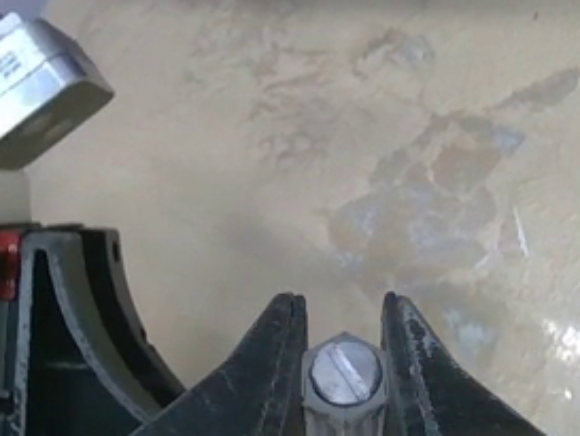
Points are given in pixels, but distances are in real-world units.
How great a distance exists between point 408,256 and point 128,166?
9.38 inches

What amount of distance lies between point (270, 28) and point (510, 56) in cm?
17.0

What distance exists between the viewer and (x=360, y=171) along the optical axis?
1.104 ft

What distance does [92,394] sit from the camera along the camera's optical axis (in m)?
0.248

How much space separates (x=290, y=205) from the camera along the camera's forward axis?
36.2 centimetres

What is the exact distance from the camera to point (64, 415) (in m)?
0.249

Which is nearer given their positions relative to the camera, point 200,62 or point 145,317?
point 145,317

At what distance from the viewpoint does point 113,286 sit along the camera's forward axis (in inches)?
11.28

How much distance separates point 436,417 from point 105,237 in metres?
0.214

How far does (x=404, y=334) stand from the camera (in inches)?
4.66

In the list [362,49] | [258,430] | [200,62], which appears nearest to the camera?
[258,430]

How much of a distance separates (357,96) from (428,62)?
3.7 cm

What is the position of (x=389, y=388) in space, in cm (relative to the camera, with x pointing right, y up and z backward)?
(1.4, -2.3, -11.2)

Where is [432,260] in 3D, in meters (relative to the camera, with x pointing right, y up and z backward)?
(0.050, -0.015, -0.289)

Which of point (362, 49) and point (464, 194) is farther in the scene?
point (362, 49)

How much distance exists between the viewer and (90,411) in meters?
0.249

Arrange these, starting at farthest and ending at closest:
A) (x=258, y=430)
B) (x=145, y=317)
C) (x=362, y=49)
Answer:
(x=145, y=317) > (x=362, y=49) > (x=258, y=430)

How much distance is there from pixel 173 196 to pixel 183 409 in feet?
1.149

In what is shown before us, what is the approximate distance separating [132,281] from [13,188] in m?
0.176

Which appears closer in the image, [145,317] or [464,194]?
[464,194]

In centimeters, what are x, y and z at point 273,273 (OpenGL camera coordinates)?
(-0.7, -2.3, -35.1)

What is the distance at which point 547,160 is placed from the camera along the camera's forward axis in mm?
269

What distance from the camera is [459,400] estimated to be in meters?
0.093
